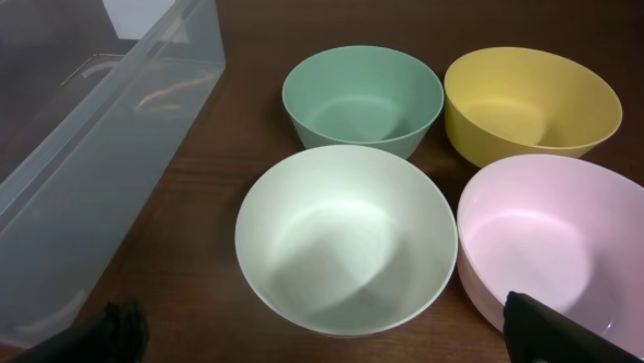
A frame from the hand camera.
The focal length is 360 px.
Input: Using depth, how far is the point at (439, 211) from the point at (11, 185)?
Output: About 21.1 cm.
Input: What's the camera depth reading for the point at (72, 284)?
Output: About 20.2 cm.
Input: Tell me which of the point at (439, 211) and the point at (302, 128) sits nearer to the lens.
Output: The point at (439, 211).
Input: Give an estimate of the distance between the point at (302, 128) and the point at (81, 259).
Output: About 16.1 cm.
